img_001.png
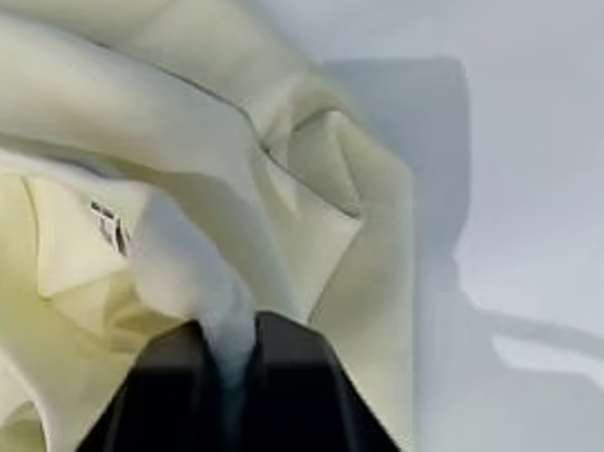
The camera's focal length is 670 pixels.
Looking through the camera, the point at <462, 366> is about 0.171 metres away.
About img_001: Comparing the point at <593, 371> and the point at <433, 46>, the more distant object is the point at <433, 46>.
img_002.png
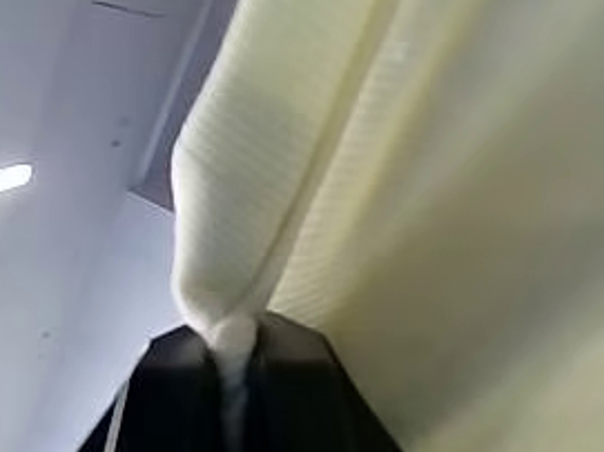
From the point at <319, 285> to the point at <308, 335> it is 0.012 metres.
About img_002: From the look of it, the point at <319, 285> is 0.087 metres from the camera.
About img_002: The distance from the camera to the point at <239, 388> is 0.077 metres.
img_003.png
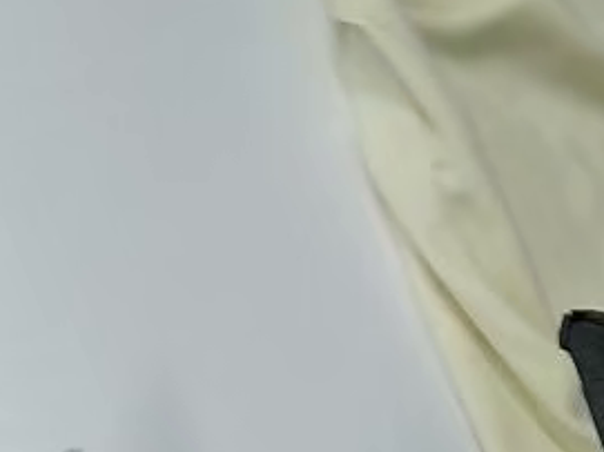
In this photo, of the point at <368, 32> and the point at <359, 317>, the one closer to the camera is the point at <359, 317>.
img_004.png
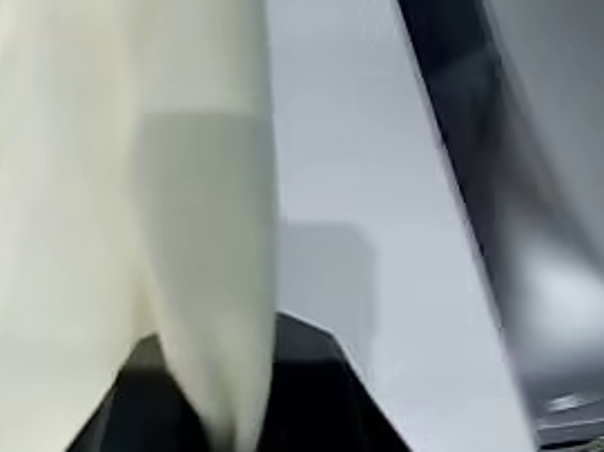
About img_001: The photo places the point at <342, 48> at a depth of 0.214 metres.
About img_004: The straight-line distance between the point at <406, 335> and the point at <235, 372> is 0.118 metres.
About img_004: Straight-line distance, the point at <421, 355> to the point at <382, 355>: 0.012 metres.
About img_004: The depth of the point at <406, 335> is 0.182 metres.
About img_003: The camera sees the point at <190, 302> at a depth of 0.188 metres.
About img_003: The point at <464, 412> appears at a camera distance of 0.187 metres.
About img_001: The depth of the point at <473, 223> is 0.185 metres.
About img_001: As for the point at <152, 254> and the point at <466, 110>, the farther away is the point at <466, 110>.
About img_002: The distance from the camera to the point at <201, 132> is 0.082 metres.
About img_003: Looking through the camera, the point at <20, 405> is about 0.161 metres away.
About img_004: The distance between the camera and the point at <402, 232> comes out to 0.199 metres.
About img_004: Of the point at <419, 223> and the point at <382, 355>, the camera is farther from the point at <419, 223>.
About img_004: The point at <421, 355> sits 0.179 metres from the camera.
